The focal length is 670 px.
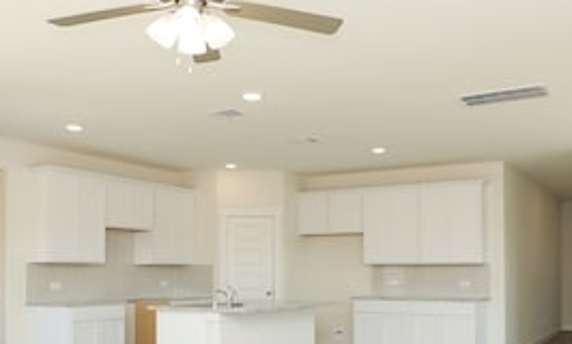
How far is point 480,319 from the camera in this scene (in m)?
8.15

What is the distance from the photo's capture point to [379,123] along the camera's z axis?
6415 millimetres

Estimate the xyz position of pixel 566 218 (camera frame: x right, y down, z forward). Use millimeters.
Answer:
(5470, 928, 12888)

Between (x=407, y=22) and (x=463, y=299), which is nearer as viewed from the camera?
(x=407, y=22)

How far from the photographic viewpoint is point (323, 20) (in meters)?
2.91

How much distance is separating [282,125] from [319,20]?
3.62m

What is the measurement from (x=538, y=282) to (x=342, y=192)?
3761 mm

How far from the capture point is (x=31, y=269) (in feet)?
24.0

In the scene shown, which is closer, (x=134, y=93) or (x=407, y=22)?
(x=407, y=22)

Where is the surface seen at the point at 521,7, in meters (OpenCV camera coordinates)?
(1.26, -0.86, 3.70)

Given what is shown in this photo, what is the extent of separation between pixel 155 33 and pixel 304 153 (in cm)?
500

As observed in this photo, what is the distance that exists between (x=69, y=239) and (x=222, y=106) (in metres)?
2.76

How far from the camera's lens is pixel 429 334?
26.4ft

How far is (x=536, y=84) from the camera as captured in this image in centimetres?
514

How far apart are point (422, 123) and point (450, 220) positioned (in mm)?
2351

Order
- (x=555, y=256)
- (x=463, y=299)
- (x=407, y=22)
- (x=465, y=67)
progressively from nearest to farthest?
(x=407, y=22)
(x=465, y=67)
(x=463, y=299)
(x=555, y=256)

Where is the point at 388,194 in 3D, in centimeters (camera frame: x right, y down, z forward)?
(136, 32, 884)

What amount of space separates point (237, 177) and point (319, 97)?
409 cm

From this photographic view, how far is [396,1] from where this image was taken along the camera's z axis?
363 centimetres

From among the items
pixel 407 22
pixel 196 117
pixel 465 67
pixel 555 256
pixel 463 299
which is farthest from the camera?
pixel 555 256

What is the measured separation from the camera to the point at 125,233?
874 centimetres

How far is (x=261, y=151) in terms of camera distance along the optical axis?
787 cm

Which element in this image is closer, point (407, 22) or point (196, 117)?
point (407, 22)
